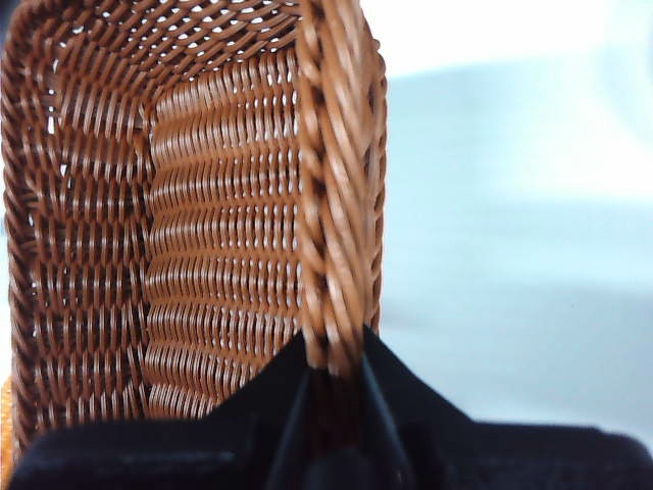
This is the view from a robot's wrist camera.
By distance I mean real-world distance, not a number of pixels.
From the point at (567, 64) to the point at (147, 52) it is two hundred forty-seven millimetres.
From the camera's viewpoint, the farther of the point at (147, 52) and the point at (567, 64) is the point at (567, 64).
From the viewpoint of this photo, the point at (248, 387) is ninety-one millimetres away.
The point at (623, 310) has a depth from the camera of two hundred thirty-seven millimetres.
